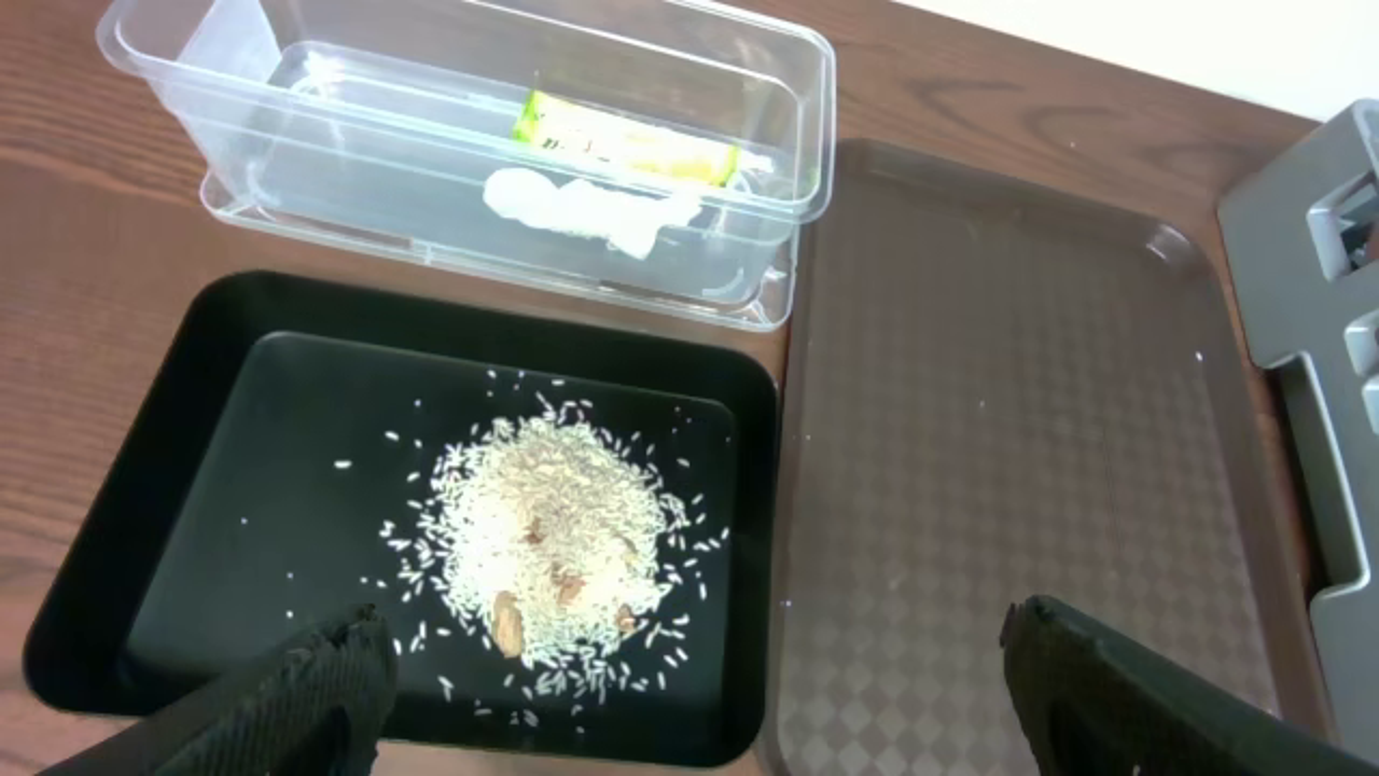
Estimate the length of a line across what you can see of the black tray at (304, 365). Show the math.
Actual size ≈ 27.7 cm
Opposite edges: (104, 486), (769, 545)
Size in the image = sqrt((769 - 104)^2 + (545 - 486)^2) = 668 px
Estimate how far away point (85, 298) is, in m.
0.341
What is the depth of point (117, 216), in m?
0.363
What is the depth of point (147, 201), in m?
0.371
